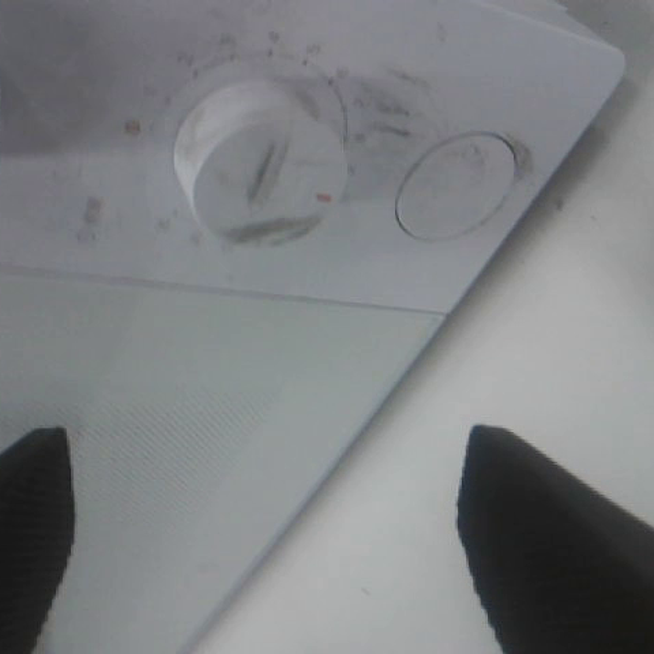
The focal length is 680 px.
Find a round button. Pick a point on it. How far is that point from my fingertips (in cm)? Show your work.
Where the fingertips would meet: pixel (264, 477), depth ≈ 12.0 cm
Round button: pixel (454, 185), depth ≈ 18.6 cm
Forward = object depth - fingertip depth = 18.6 - 12.0 = 6.6 cm
Right of the fingertips ≈ 5.2 cm
Down from the fingertips ≈ -6.2 cm
Total distance = √(forward² + right² + down²) = √(6.6² + 5.2² + (-6.2)²) = 10.4 cm
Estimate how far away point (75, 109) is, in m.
0.143
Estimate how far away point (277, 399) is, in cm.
23.4
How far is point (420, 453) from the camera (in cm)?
25.6
